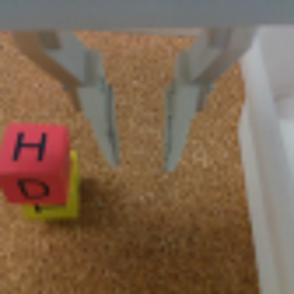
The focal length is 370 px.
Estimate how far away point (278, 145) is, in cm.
17.6
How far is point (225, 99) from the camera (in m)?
0.337
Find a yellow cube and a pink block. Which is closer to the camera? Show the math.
Yellow cube: at (71, 211), depth ≈ 24.8 cm
Pink block: at (33, 159), depth ≈ 20.1 cm
Comparison: 20.1 < 24.8
Closer to the camera: pink block
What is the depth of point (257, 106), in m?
0.193
